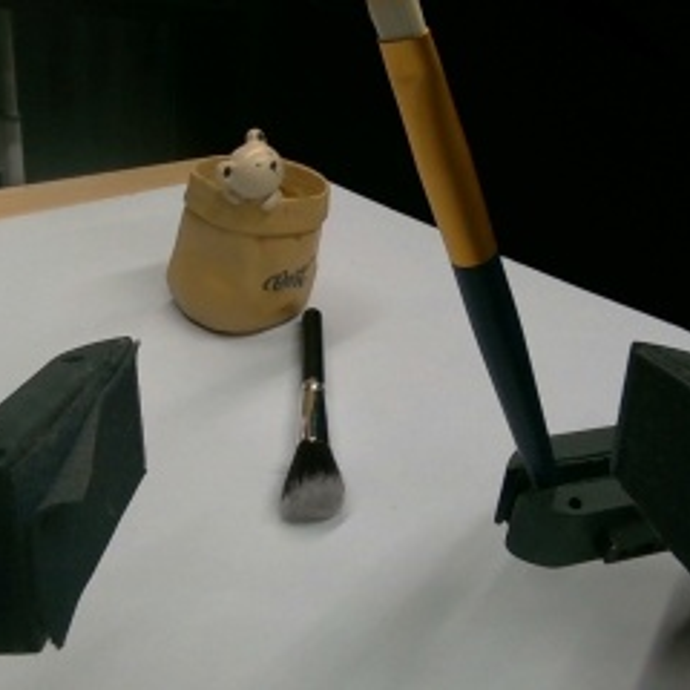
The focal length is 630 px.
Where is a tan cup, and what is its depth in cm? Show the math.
Location: (242, 265)
Edges: (180, 233), (313, 257)
Apparent span = sqrt((313 - 180)^2 + (257 - 233)^2) = 135 px
Real span: about 7.1 cm
Depth = focal length * real span / apparent span = 630 * 7.1 / 135 = 33.1 cm
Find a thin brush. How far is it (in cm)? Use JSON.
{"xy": [314, 487], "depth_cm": 23.8}
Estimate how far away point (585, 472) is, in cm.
14.8
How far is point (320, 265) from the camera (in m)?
0.439
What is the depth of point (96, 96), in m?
1.876
